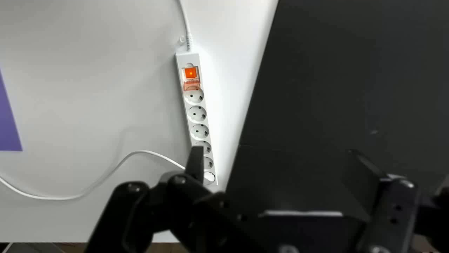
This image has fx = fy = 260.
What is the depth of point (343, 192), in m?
0.740
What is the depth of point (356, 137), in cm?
66.1
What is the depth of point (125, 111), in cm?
57.2
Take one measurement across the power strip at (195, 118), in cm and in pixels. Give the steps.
Real size: about 4.6 cm
Endpoints: (186, 120), (207, 117)
Apparent size = sqrt((207 - 186)^2 + (120 - 117)^2) = 21 px
